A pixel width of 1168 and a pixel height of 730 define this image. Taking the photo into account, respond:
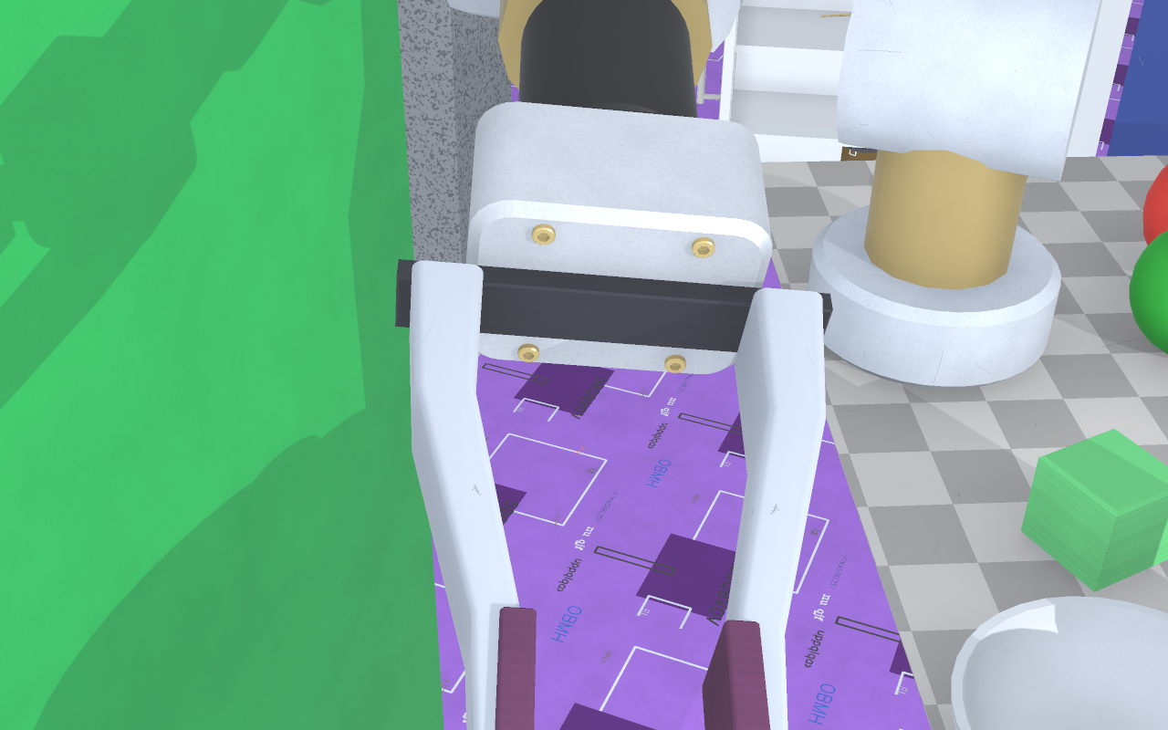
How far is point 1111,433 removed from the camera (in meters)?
0.469

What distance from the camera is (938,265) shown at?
53.7 cm

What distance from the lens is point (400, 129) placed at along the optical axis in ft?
2.225

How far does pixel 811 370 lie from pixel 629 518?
159.3 cm

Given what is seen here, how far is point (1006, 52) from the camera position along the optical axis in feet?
1.578

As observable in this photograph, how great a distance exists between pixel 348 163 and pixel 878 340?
0.253 metres

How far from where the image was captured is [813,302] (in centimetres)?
30.1

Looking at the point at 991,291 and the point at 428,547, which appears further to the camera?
the point at 428,547

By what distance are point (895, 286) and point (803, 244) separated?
0.338 ft

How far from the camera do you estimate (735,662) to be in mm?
241

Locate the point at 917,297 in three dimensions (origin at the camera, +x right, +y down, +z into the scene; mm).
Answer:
(126, -26, 537)

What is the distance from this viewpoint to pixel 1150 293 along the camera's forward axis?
1.788 ft

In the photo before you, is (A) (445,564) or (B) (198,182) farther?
(B) (198,182)

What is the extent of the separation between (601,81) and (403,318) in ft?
0.243

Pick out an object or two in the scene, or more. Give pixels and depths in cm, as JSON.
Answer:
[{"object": "cube", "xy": [1100, 509], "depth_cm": 44.1}]

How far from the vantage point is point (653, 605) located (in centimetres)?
173.6

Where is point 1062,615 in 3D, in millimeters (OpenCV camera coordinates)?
(140, 73, 414)

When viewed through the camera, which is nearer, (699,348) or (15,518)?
(699,348)
